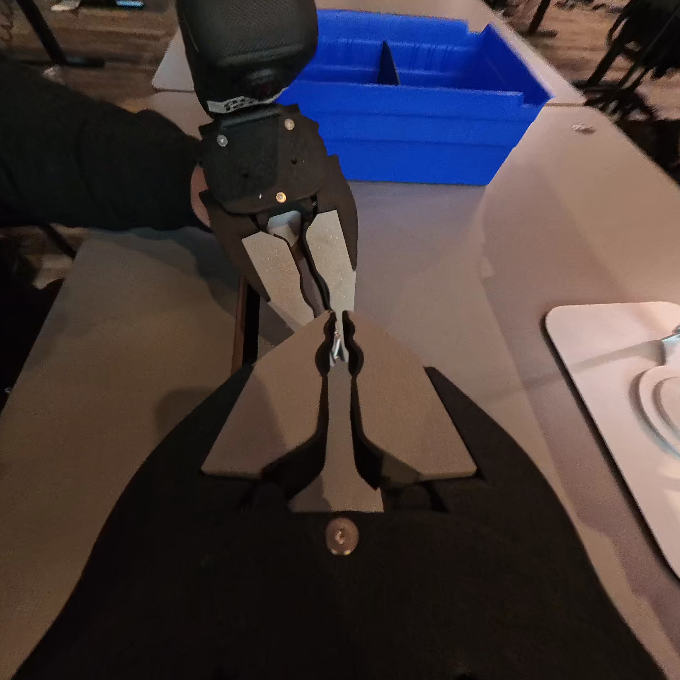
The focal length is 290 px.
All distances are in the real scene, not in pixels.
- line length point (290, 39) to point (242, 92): 39 millimeters
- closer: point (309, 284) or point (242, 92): point (242, 92)
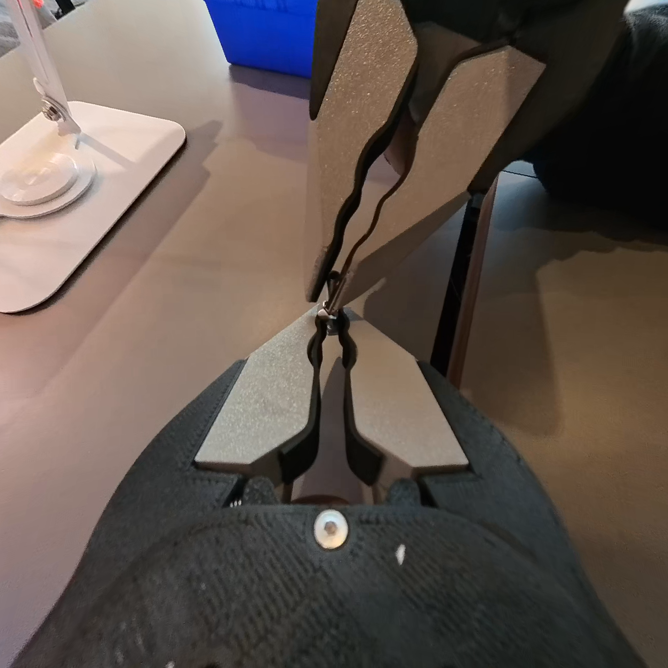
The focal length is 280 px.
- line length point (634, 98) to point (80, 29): 614 millimeters
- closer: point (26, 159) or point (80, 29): point (26, 159)
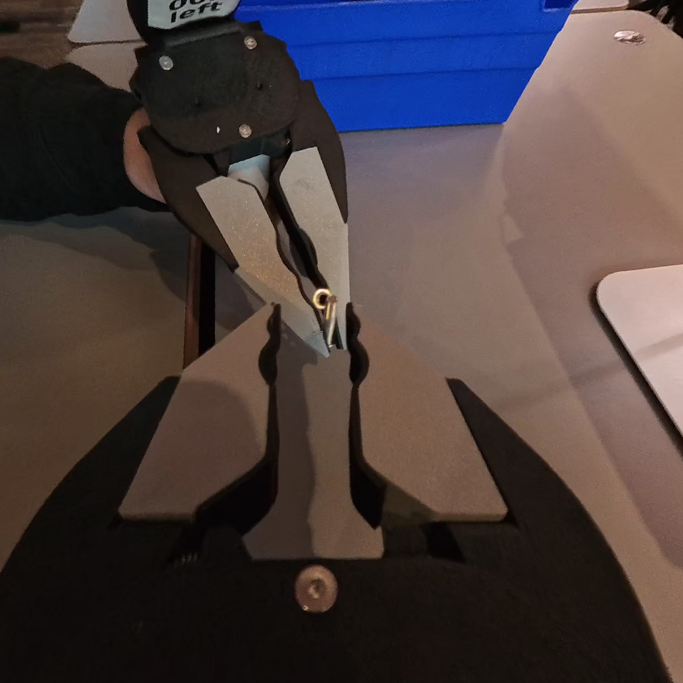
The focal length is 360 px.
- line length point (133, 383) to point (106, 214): 165 millimeters
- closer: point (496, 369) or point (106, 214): point (496, 369)
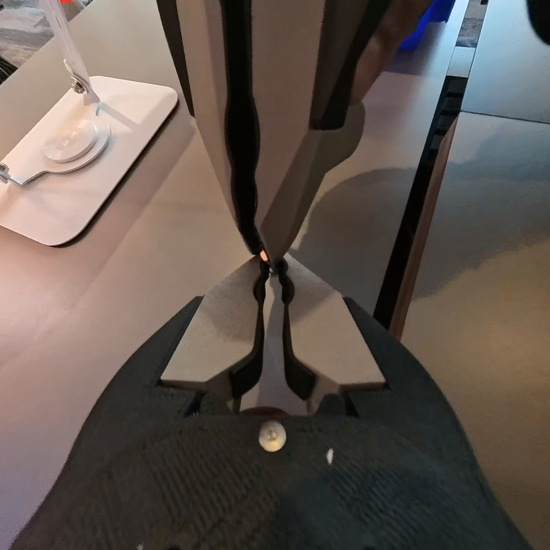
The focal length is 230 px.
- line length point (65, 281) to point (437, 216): 321 millimeters
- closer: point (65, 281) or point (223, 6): point (223, 6)
